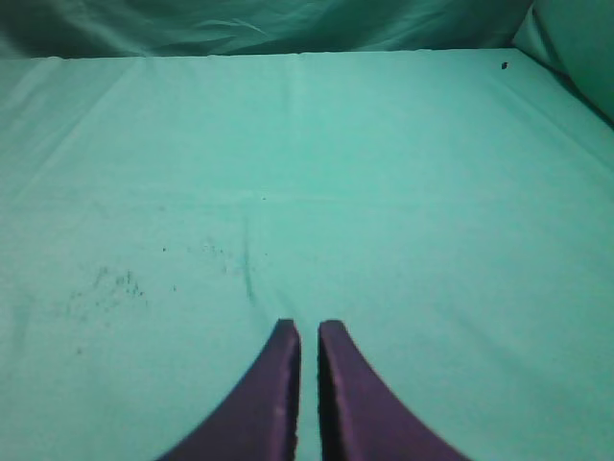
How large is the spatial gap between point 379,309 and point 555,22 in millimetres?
470

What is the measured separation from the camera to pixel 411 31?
26.84 inches

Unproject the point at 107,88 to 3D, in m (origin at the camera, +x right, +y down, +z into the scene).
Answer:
(-0.255, -0.158, 0.600)

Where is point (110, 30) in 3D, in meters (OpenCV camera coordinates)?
(-0.294, -0.271, 0.704)

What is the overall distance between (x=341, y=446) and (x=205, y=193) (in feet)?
1.15

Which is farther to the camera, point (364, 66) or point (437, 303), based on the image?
point (364, 66)

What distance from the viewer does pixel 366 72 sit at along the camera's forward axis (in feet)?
1.99

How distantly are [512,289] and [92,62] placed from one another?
2.076 ft

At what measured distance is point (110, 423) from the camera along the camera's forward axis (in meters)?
0.25

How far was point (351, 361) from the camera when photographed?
0.302 feet

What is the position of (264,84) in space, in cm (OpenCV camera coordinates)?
(-5.6, -16.2, 59.3)

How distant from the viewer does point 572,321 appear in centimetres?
28.5

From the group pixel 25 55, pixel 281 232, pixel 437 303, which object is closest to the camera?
pixel 437 303

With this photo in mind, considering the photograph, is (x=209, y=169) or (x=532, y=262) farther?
(x=209, y=169)

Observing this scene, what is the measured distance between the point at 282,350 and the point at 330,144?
15.11 inches

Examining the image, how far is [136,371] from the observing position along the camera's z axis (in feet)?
0.89

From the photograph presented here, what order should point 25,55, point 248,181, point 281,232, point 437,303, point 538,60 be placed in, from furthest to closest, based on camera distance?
point 25,55 → point 538,60 → point 248,181 → point 281,232 → point 437,303

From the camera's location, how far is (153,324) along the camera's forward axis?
0.976 ft

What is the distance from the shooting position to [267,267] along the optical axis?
1.092 feet

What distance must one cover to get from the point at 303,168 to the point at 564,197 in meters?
0.22

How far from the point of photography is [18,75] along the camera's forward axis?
25.70 inches

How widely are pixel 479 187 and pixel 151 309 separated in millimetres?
275

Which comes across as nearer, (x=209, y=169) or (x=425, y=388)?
(x=425, y=388)
